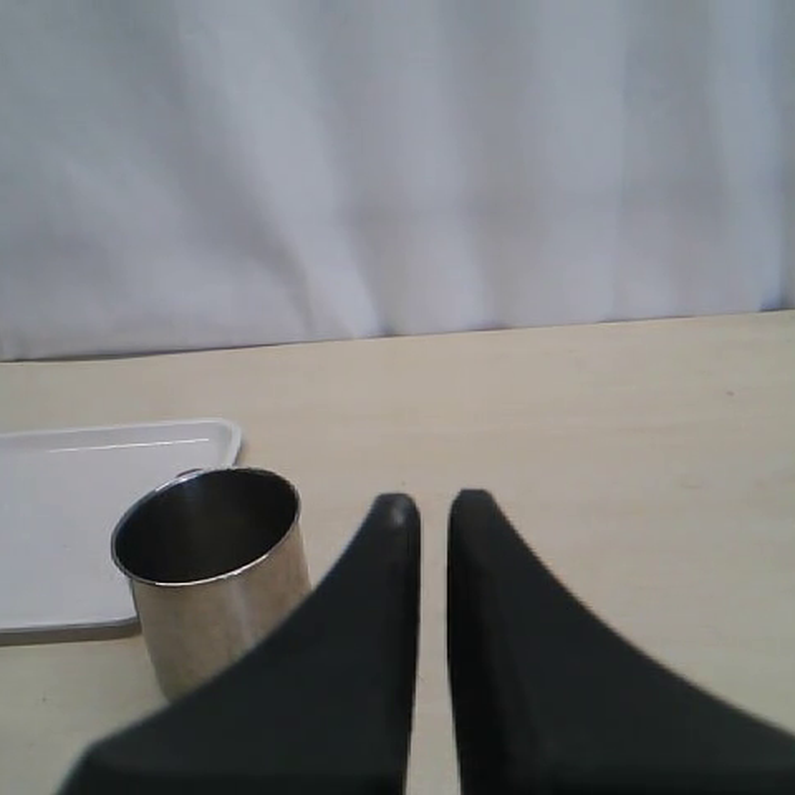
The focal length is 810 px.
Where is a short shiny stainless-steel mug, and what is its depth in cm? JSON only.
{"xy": [211, 550], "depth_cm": 40.9}
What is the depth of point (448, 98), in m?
0.628
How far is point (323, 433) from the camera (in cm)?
58.2
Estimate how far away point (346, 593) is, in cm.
8.5
